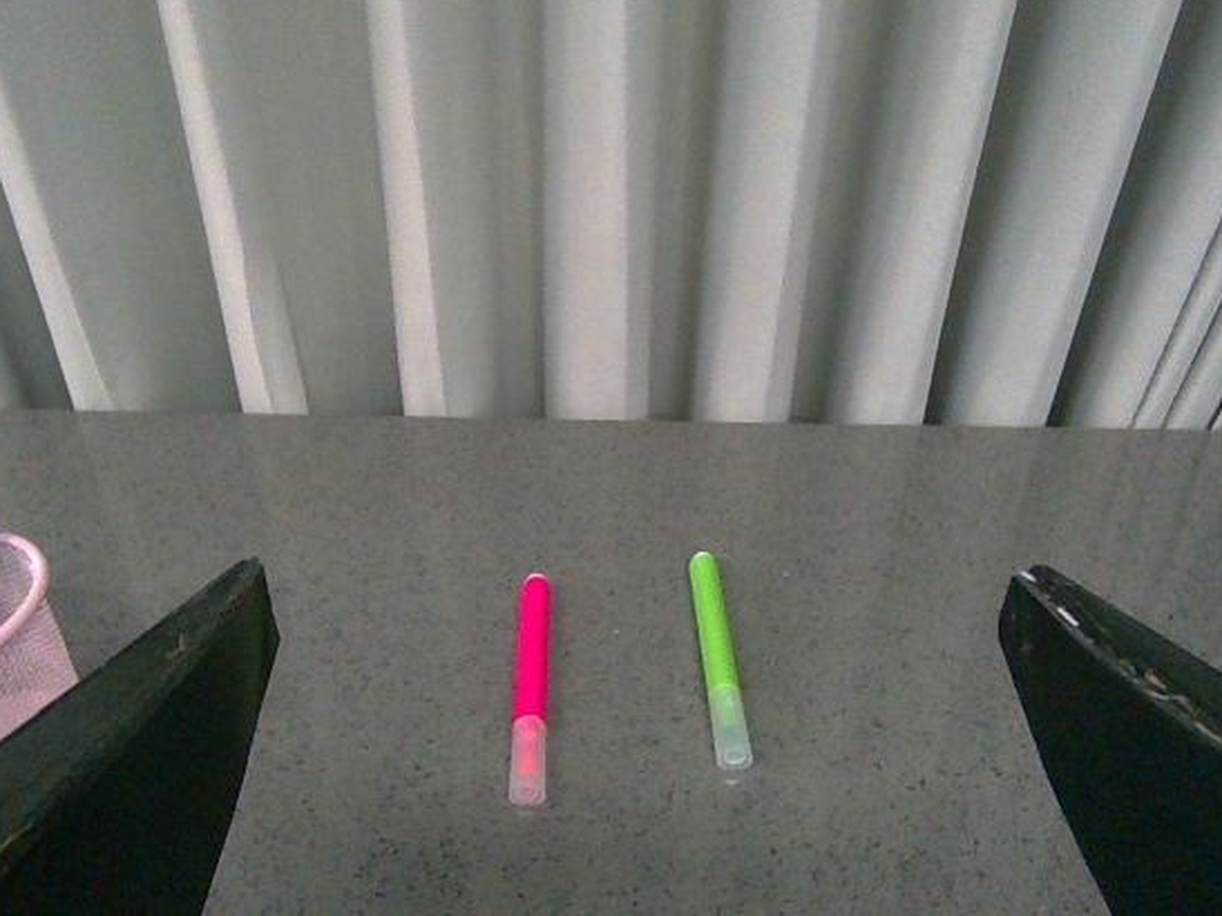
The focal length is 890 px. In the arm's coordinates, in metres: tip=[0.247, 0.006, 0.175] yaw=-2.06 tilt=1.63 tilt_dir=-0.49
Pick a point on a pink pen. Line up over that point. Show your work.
Pink pen: at (535, 604)
Spot straight below the gripper: below the image
Offset right in the image ≈ -0.023 m
Offset up in the image ≈ 0.287 m
Image right, in the arm's axes = (cos(yaw), sin(yaw)) = (cos(-2.06), sin(-2.06)) = (-0.470, -0.883)
Image up, in the arm's axes = (-sin(yaw), cos(yaw)) = (0.883, -0.470)
Move = offset right * image right + offset up * image up = -0.023 * (-0.470, -0.883) + 0.287 * (0.883, -0.470) = (0.264, -0.115) m
New position = tip + move = (0.247, 0.006) + (0.264, -0.115) = (0.511, -0.109) m
Length of the move = sqrt(0.264^2 + (-0.115)^2) = 0.288 m
Lined up before moving (within 0.02 m)? 0.288 >= 0.02, so no
